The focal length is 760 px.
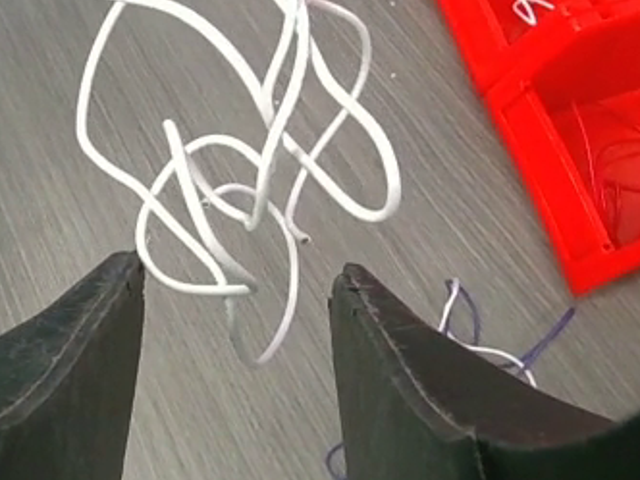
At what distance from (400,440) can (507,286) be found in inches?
12.88

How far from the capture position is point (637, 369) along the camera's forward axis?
0.38 m

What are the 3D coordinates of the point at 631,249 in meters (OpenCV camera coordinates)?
(0.137, 0.004, 0.348)

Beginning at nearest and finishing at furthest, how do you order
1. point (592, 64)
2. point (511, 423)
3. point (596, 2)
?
point (511, 423), point (596, 2), point (592, 64)

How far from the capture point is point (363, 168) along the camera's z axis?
0.44 m

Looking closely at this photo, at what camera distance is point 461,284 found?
1.337 feet

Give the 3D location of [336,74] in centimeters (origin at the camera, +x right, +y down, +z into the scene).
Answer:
(1.0, -10.3, 46.5)

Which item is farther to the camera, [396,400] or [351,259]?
[351,259]

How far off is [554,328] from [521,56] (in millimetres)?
139

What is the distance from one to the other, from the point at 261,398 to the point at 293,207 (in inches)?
4.24

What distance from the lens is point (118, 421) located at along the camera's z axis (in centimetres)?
12.8

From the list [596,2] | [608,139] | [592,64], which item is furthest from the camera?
[608,139]

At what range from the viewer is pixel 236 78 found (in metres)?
0.47

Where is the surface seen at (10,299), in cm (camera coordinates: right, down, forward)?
(-18.0, 3.5, 42.7)

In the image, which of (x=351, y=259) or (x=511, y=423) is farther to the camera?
(x=351, y=259)

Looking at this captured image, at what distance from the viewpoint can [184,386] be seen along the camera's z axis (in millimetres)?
400

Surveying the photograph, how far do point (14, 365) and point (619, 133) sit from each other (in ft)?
1.32

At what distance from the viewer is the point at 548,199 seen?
385 mm

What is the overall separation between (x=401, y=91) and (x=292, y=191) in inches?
3.63

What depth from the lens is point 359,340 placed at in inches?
4.71

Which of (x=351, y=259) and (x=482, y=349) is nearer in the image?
(x=482, y=349)

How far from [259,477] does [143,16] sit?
0.31 m

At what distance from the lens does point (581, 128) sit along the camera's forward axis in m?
0.43
